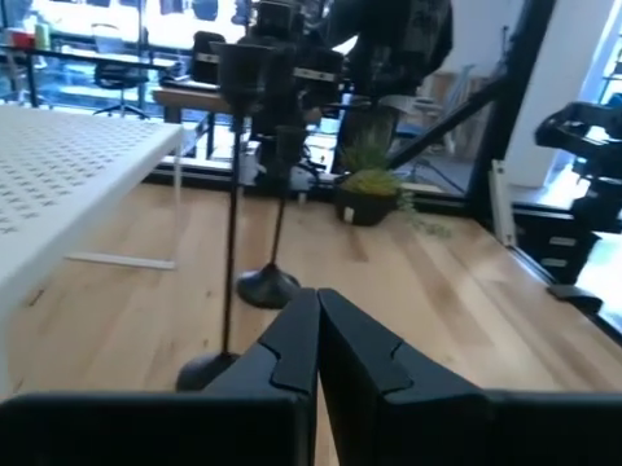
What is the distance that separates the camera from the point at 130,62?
158.41 inches

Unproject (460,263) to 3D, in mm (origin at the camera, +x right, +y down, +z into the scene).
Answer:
(206, 42, 597)

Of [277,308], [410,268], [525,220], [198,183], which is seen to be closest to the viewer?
[277,308]

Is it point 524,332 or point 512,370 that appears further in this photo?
point 524,332

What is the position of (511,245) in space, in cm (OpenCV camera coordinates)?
(31.6, 2.0, 68.8)

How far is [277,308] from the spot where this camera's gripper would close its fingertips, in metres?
0.322

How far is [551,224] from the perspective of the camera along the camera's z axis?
805 millimetres

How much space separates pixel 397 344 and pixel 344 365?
0.41 inches

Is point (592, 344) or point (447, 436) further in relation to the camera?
point (592, 344)

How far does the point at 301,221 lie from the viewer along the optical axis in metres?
0.655

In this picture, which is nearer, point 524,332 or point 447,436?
point 447,436

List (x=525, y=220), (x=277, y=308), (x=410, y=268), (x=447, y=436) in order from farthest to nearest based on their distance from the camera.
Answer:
(x=525, y=220) > (x=410, y=268) > (x=277, y=308) > (x=447, y=436)

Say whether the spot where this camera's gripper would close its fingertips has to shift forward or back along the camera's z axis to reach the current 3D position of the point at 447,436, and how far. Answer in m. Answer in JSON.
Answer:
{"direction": "back", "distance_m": 0.068}

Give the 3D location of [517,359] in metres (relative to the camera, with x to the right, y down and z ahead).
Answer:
(0.196, 0.120, 0.411)

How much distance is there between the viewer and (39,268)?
0.157 metres

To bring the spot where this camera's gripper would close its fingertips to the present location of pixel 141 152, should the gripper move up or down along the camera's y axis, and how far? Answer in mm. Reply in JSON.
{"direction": "up", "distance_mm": 82}

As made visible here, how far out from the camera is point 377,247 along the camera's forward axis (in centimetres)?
60.2

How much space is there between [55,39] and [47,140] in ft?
15.054

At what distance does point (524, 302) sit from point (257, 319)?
328 millimetres

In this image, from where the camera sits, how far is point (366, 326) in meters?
0.082

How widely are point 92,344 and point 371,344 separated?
331 mm

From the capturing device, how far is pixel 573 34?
357.0cm

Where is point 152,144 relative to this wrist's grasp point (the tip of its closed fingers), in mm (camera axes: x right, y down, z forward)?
(-131, -92, 224)

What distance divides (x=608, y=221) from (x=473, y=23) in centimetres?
375.9

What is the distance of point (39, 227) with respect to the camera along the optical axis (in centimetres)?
17.3

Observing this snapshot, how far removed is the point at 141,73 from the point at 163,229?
13.754 ft

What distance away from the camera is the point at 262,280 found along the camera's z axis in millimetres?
438
